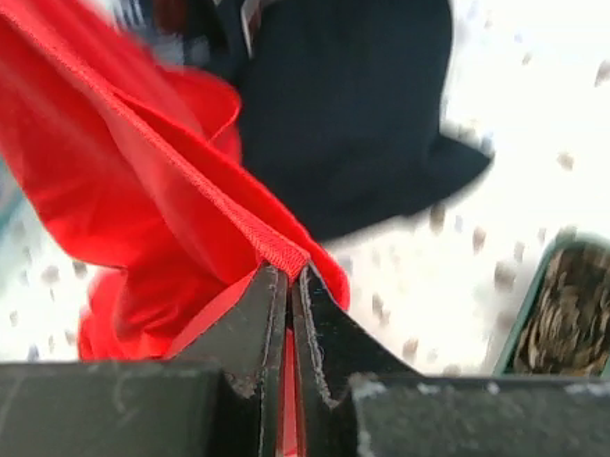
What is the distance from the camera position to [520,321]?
38.8cm

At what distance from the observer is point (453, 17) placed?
583 millimetres

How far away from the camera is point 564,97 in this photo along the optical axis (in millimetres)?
529

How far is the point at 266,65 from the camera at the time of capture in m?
0.545

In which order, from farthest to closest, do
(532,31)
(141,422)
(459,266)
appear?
(532,31) > (459,266) > (141,422)

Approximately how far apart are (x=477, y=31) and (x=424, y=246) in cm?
24.6

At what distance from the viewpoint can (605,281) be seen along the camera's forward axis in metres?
0.406

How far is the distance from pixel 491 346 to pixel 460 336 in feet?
0.085

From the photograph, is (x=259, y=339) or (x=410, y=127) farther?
(x=410, y=127)

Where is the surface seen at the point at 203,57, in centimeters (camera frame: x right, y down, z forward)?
(-9.2, -15.4, 48.5)

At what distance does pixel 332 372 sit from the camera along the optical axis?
7.6 centimetres

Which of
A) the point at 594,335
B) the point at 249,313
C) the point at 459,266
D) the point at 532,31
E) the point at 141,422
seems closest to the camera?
the point at 141,422

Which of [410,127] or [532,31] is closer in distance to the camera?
[410,127]

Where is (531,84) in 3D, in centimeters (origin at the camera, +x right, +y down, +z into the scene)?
(22.5, -14.4, 54.1)

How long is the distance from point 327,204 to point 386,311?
0.114 meters

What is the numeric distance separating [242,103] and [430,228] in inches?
8.57

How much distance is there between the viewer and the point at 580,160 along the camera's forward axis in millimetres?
505

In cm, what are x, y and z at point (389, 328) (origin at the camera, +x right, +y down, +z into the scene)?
(7.5, 8.8, 48.9)

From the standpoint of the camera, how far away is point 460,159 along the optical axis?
510mm

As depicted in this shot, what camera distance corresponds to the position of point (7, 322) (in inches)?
22.22

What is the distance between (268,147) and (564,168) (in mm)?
277

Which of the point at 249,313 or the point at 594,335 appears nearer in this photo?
the point at 249,313

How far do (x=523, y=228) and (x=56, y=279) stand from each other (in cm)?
46.7
